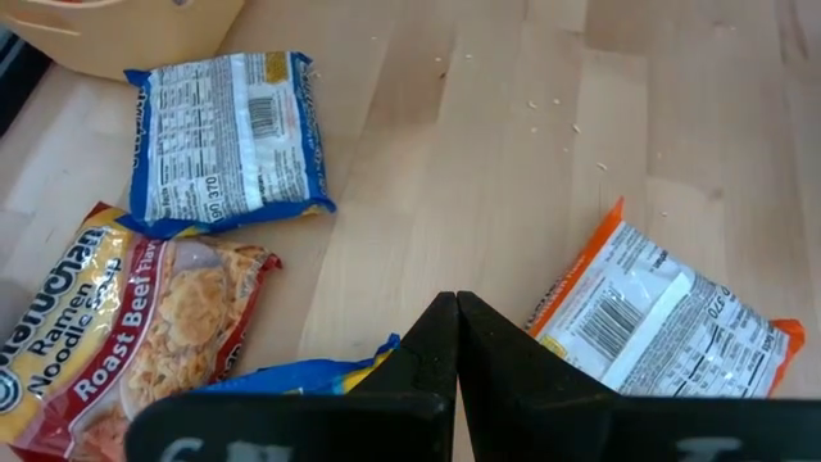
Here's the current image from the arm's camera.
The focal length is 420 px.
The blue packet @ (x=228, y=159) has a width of 10.4 cm.
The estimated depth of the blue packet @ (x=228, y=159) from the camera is 23.7 cm.
